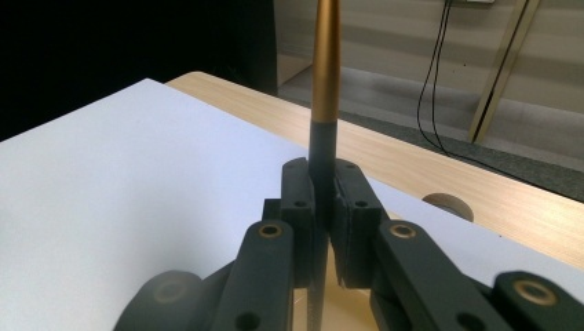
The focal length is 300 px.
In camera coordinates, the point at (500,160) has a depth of 133.8 centimetres.
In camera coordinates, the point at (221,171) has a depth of 34.2 centimetres.
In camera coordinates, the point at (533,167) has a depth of 129.0 centimetres.
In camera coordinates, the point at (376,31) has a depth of 131.9 centimetres.
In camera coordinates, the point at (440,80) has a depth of 128.5 centimetres.
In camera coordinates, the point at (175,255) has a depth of 26.1 centimetres.
